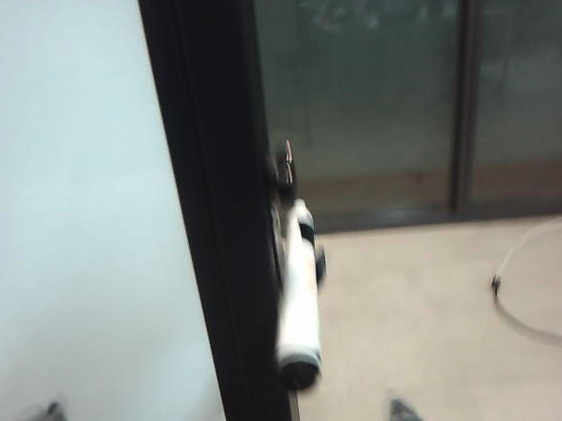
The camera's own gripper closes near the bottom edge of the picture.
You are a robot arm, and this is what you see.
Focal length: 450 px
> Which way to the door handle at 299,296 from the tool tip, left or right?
right
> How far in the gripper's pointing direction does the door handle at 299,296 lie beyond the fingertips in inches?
3.1
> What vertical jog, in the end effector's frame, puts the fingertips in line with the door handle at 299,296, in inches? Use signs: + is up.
-1.3
